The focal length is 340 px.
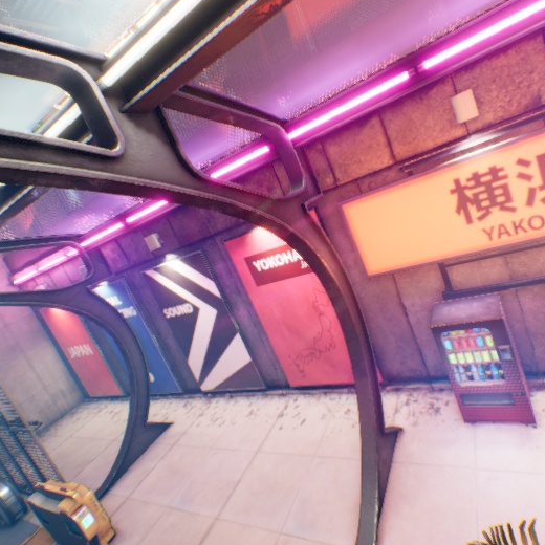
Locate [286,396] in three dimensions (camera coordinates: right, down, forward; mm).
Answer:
(419, 3380, 9436)

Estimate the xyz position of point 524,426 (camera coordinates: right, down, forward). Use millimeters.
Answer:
(4265, 2575, 5570)

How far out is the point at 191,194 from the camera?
3.51 metres

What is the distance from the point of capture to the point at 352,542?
5.20m

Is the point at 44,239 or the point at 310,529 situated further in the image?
the point at 44,239

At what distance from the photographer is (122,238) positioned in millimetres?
10458

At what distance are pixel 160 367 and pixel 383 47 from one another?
11.2 meters

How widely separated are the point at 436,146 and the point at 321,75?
2.45 meters

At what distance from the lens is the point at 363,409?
19.4ft

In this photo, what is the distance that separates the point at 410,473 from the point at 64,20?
19891mm

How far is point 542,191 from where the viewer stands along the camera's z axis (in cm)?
480

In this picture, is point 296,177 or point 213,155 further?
point 213,155

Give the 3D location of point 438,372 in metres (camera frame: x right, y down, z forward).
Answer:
(3.60, 2.14, 7.17)

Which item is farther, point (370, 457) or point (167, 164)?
point (370, 457)

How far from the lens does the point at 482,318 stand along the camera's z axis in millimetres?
5297

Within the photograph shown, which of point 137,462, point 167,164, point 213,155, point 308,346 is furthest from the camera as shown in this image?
point 137,462

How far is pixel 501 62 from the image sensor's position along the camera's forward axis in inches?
181

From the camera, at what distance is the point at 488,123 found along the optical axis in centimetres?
497

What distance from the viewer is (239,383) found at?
1032 cm

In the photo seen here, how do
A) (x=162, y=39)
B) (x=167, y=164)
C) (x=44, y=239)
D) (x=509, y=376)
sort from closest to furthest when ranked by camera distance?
(x=162, y=39)
(x=167, y=164)
(x=509, y=376)
(x=44, y=239)

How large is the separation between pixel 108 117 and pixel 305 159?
374 centimetres

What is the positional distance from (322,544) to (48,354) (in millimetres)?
14471

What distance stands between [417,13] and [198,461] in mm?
10204
